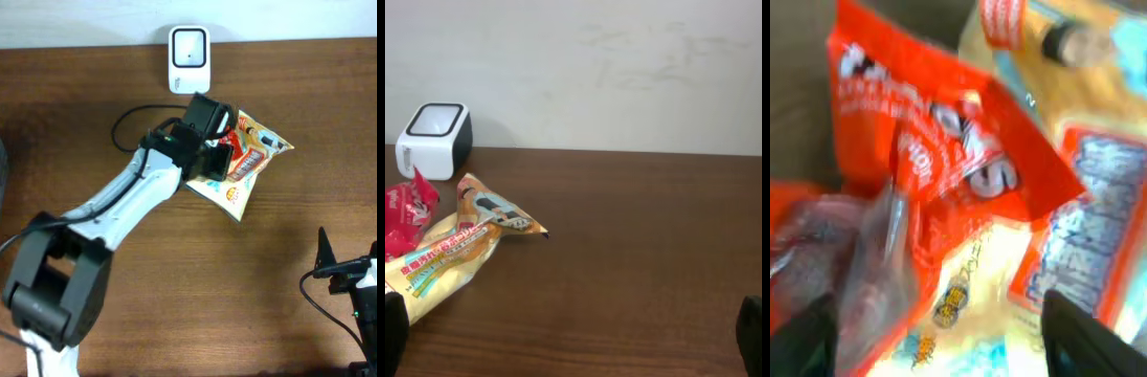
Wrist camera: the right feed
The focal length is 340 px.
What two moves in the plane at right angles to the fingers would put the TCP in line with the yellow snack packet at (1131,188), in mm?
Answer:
right: 78 millimeters and up: 12 millimeters
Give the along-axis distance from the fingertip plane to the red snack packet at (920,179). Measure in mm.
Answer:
approximately 46 millimeters
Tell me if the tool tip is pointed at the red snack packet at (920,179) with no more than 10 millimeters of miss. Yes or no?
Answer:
no
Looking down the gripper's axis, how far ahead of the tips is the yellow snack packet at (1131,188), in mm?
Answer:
approximately 54 millimeters
